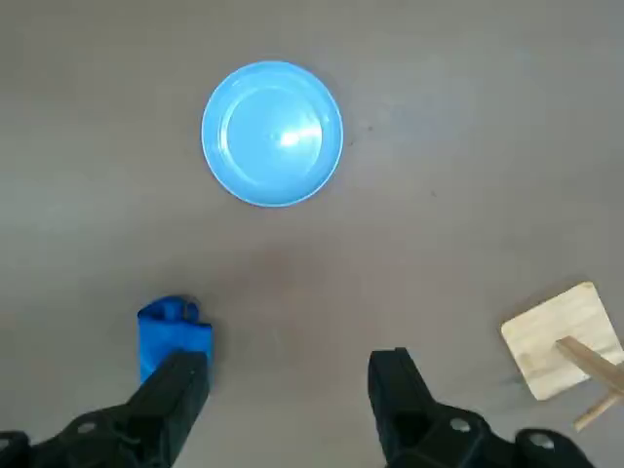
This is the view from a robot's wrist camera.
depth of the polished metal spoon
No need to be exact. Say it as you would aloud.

no polished metal spoon in this image

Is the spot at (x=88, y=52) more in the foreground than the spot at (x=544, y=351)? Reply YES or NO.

YES

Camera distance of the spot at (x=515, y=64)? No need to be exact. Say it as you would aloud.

five hundred thirty-two millimetres

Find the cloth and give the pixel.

(x=171, y=334)

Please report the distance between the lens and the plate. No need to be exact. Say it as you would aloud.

five hundred forty-three millimetres

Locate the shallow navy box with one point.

not visible

